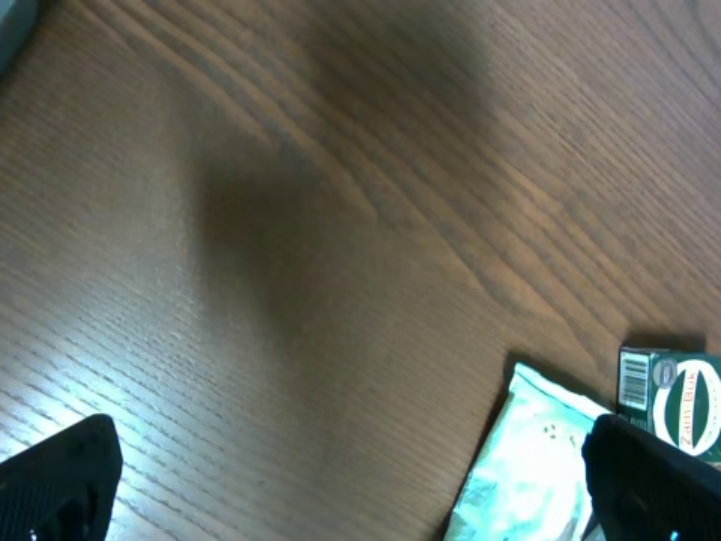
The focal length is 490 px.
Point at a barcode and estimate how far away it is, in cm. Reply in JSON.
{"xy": [633, 385], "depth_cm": 28.0}
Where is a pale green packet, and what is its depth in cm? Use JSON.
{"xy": [526, 498], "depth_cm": 24.0}
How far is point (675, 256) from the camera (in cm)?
30.2
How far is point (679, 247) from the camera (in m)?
0.303
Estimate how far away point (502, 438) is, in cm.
25.1
